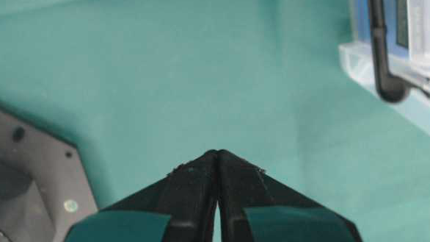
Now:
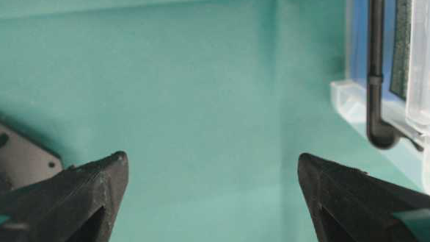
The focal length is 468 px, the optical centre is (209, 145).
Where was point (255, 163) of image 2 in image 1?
[270, 136]
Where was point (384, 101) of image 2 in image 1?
[392, 54]
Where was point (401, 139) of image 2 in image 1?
[411, 90]
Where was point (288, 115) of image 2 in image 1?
[298, 83]
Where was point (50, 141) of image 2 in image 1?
[64, 132]
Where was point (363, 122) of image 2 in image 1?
[373, 79]
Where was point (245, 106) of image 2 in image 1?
[253, 78]
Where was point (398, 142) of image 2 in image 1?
[409, 94]
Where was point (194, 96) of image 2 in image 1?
[201, 73]
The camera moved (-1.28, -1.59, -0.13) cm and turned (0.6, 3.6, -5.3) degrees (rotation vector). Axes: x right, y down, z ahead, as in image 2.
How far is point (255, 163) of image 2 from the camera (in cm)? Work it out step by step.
In image 1: (270, 136)
Lens distortion: small
Without the rotation = (270, 136) rotated by (-0.6, -3.6, 5.3) degrees = (241, 145)
Shift in y = 145 - 163 = -18 px
Pixels from centre = 145 - 145 = 0 px
Depth = (focal length * move down - pixels from centre * move ahead) / shift = (468 * (-1.59) - 0 * (-0.13)) / (-18) = (-744.12 - 0) / (-18) = -744.12 / (-18) = 41.3 cm
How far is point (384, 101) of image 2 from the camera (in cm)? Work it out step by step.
In image 1: (392, 54)
Lens distortion: small
Without the rotation = (392, 54) rotated by (-0.6, -3.6, 5.3) degrees = (366, 77)
Shift in y = 77 - 101 = -24 px
Pixels from centre = 77 - 145 = -68 px
Depth = (focal length * move down - pixels from centre * move ahead) / shift = (468 * (-1.59) - (-68) * (-0.13)) / (-24) = (-744.12 - 8.84) / (-24) = -752.96 / (-24) = 31.4 cm
